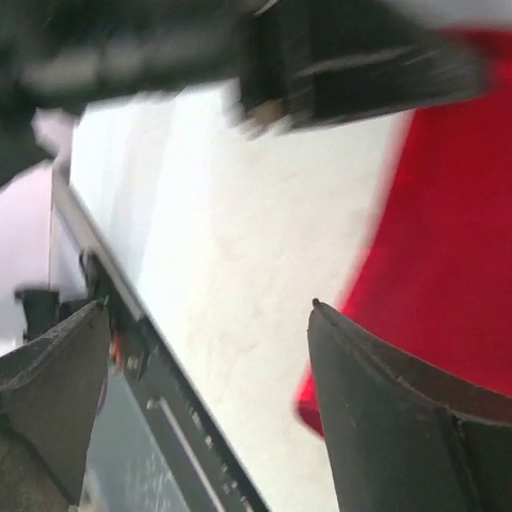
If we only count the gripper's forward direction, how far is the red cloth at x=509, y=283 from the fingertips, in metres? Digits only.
0.034
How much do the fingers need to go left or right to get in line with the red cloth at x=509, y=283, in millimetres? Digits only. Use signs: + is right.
131
